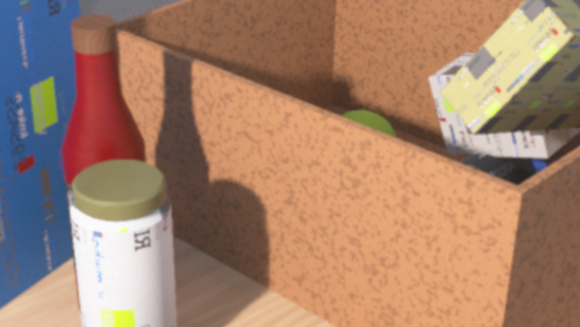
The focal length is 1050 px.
How much distance separates the camera from the point at (488,163)?
About 886 millimetres
Which is nearest the camera out of the point at (104,187) and the point at (42,255)?
The point at (104,187)
What distance is the point at (577,9) from the camera at?
About 711 millimetres
Depth of the point at (389,113) from the viewer?
About 1085 millimetres
Guess how far the point at (573,19) is from the lens.
About 690 millimetres
